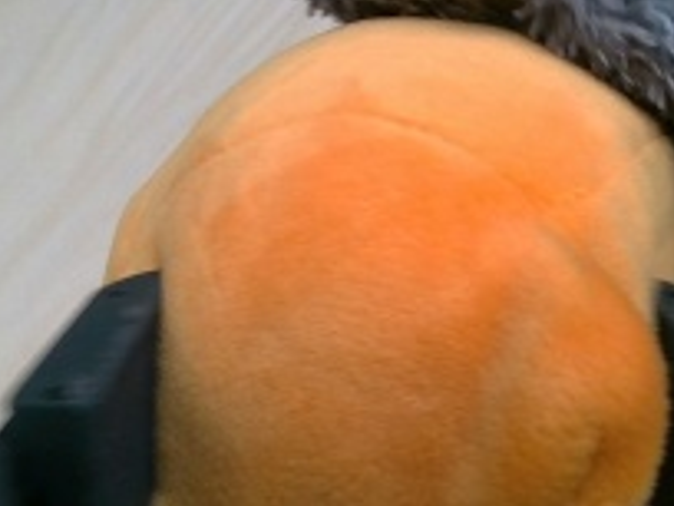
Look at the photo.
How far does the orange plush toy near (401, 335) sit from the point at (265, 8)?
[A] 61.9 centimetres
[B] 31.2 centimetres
[B] 31.2 centimetres
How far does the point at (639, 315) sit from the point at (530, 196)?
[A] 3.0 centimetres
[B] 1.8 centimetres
[B] 1.8 centimetres
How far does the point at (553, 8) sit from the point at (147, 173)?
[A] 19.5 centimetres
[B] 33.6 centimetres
[A] 19.5 centimetres
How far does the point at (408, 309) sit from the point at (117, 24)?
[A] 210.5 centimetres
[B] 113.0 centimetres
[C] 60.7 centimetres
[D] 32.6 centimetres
[D] 32.6 centimetres
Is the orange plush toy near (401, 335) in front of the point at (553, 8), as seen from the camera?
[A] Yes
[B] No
[A] Yes
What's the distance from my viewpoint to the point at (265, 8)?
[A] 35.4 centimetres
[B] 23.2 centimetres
[A] 35.4 centimetres
